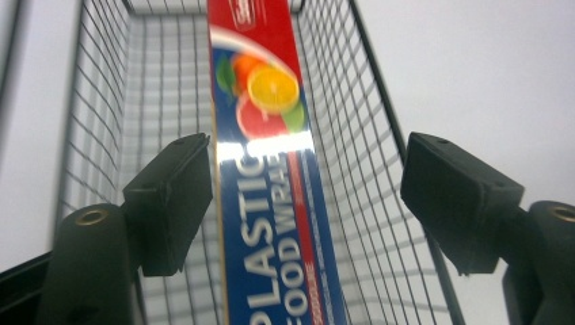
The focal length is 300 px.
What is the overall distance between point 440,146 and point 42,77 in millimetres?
265

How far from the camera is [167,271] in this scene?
7.6 centimetres

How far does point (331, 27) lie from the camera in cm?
27.0

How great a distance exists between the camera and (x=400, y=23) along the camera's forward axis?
28.5 cm

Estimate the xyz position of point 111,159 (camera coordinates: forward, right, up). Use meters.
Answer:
(0.199, -0.120, 0.003)

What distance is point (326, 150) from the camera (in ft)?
0.725

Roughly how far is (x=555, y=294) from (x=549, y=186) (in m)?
0.254

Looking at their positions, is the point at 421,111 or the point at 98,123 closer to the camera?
the point at 98,123

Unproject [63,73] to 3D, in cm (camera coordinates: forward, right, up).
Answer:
(21.8, -16.8, 6.7)

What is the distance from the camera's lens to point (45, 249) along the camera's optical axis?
0.174 meters

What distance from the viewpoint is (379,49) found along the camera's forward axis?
0.268 metres

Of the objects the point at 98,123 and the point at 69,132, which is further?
the point at 98,123

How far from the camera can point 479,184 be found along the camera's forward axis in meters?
0.071

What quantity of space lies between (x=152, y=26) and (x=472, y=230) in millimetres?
265

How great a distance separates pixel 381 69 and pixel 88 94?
23.5cm

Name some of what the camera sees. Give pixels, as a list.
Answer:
- plastic wrap box (271, 203)

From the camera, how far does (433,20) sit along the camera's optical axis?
0.964 ft

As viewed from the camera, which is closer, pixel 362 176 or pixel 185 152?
pixel 185 152
